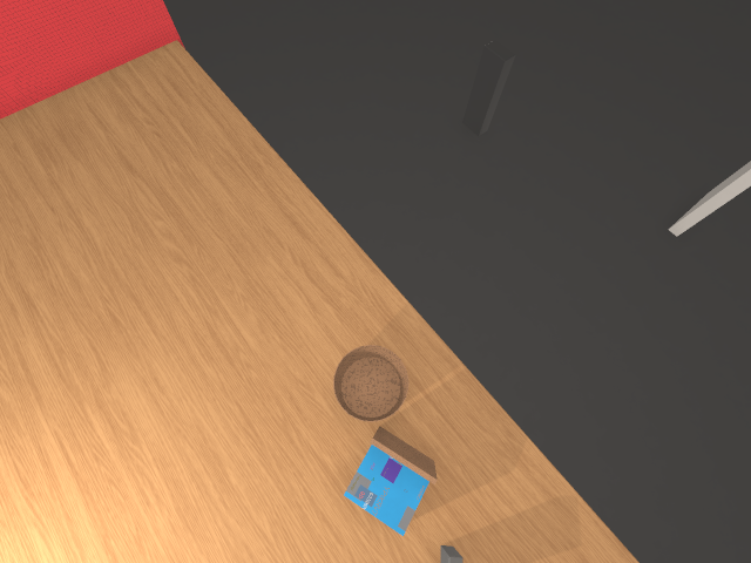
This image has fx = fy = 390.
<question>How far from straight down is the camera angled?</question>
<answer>23 deg</answer>
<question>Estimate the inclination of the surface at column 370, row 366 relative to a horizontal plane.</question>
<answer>0 deg</answer>
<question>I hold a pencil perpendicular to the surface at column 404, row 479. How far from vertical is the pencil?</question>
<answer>0 deg</answer>
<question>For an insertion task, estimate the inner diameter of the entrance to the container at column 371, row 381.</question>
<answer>133 mm</answer>
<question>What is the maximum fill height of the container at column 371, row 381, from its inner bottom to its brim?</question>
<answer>56 mm</answer>
